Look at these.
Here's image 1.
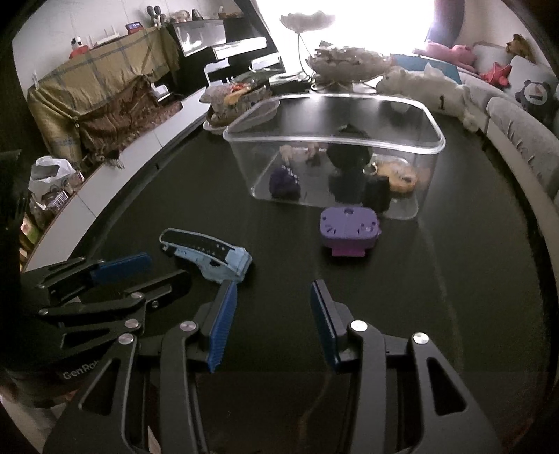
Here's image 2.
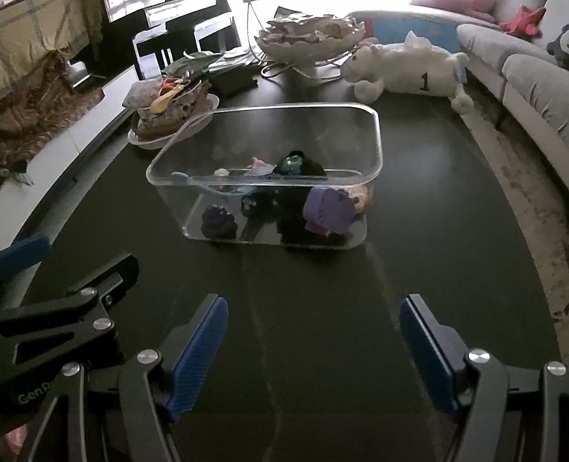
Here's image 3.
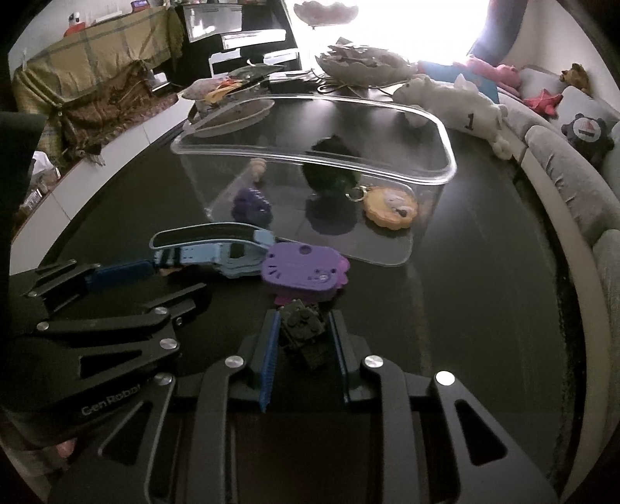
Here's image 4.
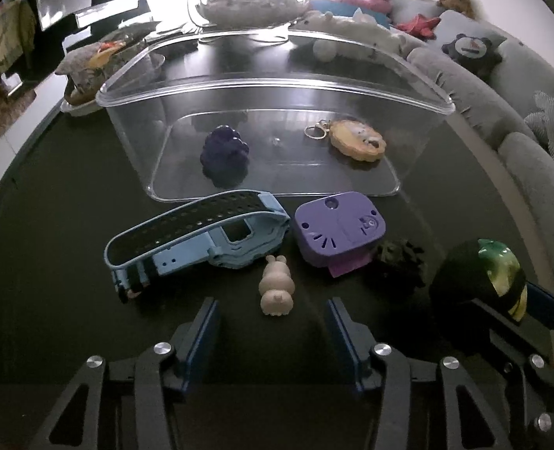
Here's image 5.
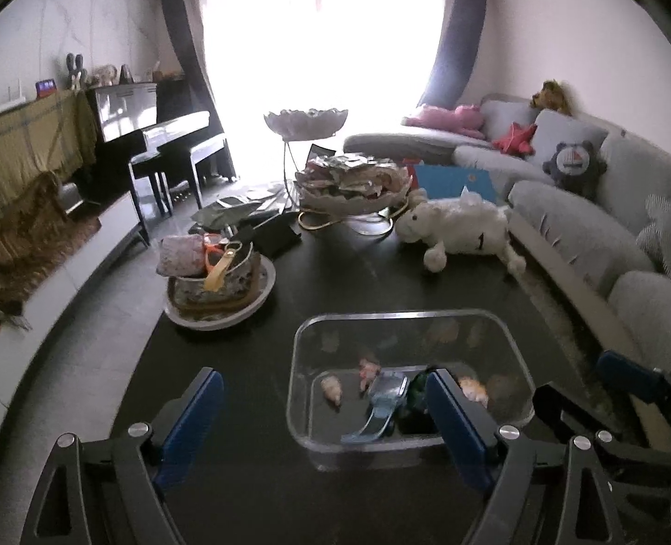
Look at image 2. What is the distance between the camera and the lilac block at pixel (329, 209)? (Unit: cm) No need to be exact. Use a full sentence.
Along the camera's viewing axis, the lilac block at pixel (329, 209) is 25 centimeters out.
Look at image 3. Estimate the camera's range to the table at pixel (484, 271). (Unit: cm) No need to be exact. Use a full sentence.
The range from the camera to the table at pixel (484, 271) is 18 centimeters.
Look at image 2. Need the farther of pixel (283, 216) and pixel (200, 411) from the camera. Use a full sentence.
Of pixel (283, 216) and pixel (200, 411), the one sitting further away is pixel (283, 216).
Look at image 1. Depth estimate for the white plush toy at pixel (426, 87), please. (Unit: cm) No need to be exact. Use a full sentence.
Measured from the camera, the white plush toy at pixel (426, 87) is 34 centimeters away.
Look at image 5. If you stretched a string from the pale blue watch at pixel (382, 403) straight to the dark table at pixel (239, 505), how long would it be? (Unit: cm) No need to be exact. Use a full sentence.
A straight line from the pale blue watch at pixel (382, 403) to the dark table at pixel (239, 505) would be 19 centimeters long.
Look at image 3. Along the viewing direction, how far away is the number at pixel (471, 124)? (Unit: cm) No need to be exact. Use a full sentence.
The number at pixel (471, 124) appears at a camera distance of 35 centimeters.
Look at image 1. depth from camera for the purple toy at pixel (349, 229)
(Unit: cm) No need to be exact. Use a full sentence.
The purple toy at pixel (349, 229) sits 18 centimeters from the camera.
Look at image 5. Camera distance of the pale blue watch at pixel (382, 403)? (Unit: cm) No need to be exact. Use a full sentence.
From the lens, the pale blue watch at pixel (382, 403) is about 28 centimeters away.
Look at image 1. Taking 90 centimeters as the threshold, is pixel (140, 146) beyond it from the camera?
yes
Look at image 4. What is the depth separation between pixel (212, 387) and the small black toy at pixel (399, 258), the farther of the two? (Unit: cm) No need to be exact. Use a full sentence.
Taking pixel (212, 387) as the reference, the small black toy at pixel (399, 258) is farther away by 2 centimeters.
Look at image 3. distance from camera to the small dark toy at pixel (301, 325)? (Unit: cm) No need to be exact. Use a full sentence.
The small dark toy at pixel (301, 325) has a depth from the camera of 12 centimeters.
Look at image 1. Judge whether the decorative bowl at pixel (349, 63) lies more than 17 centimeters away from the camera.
yes
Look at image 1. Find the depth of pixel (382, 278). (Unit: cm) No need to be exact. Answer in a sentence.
The distance between the camera and pixel (382, 278) comes out to 17 centimeters.
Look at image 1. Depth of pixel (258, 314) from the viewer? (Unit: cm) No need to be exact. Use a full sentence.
Seen from the camera, pixel (258, 314) lies at a depth of 18 centimeters.
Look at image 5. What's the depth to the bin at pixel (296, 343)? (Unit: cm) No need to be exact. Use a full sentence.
The z-distance from the camera to the bin at pixel (296, 343) is 27 centimeters.
